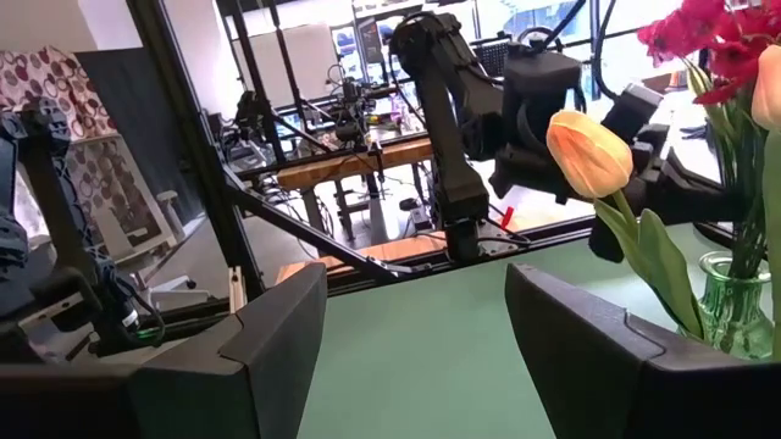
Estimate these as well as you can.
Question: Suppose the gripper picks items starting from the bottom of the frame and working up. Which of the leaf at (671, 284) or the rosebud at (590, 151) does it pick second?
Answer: the rosebud

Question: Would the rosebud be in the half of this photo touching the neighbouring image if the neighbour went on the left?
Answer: no

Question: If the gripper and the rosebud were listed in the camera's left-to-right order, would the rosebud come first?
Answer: no

